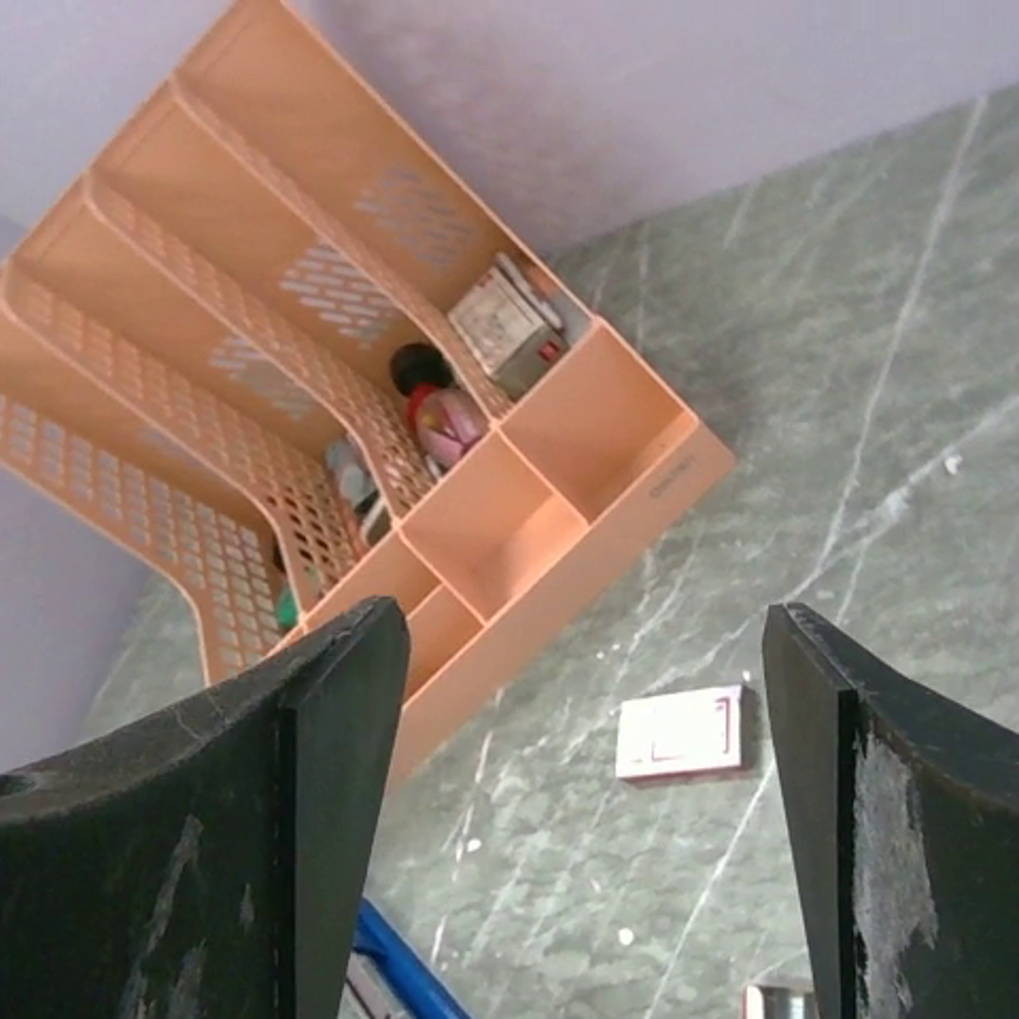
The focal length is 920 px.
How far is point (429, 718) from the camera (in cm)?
52.8
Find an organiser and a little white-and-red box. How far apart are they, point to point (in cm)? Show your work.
Organiser: pixel (262, 245), depth: about 64.3 cm
Little white-and-red box: pixel (680, 737), depth: about 43.9 cm
Offset in the image plane: about 40.5 cm
Depth offset = 64.3 - 43.9 = 20.4 cm
Straight-line distance = sqrt(offset in the image plane^2 + depth offset^2) = sqrt(40.5^2 + 20.4^2) = 45.3 cm
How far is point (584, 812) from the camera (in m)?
0.463
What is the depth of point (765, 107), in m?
0.587
